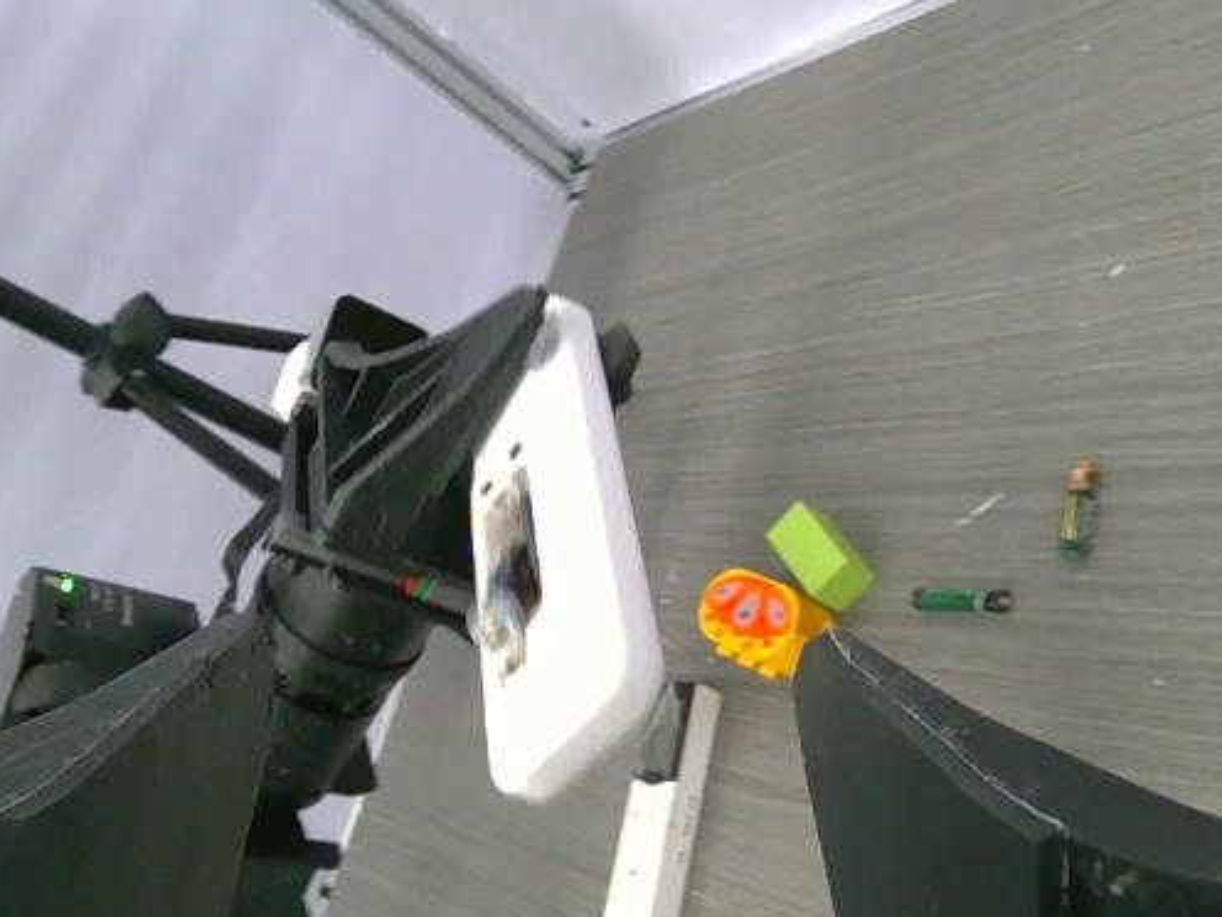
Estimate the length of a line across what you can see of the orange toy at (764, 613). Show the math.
Real size ≈ 4.4 cm
Edge pixels: (739, 663), (780, 582)
Apparent size = √((780 − 739)² + (663 − 582)²) = 91 px
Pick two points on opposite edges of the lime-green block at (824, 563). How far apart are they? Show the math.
Real size ≈ 5.3 cm
Edge pixels: (783, 516), (854, 598)
Apparent size = √((854 − 783)² + (598 − 516)²) = 108 px
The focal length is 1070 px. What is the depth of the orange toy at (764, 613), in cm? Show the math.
Depth = focal length × real size / apparent size = 1070 × 4.4 / 91 = 51.7 cm
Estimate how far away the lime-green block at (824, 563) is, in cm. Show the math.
Depth = focal length × real size / apparent size = 1070 × 5.3 / 108 = 52.5 cm
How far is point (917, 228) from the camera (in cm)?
58.0
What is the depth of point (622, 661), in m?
0.20
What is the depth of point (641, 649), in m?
0.20
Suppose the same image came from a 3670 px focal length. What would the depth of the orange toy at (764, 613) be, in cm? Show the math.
Depth = focal length × real size / apparent size = 3670 × 4.4 / 91 = 177.5 cm
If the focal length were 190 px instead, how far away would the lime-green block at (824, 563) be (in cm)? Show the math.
Depth = focal length × real size / apparent size = 190 × 5.3 / 108 = 9.3 cm
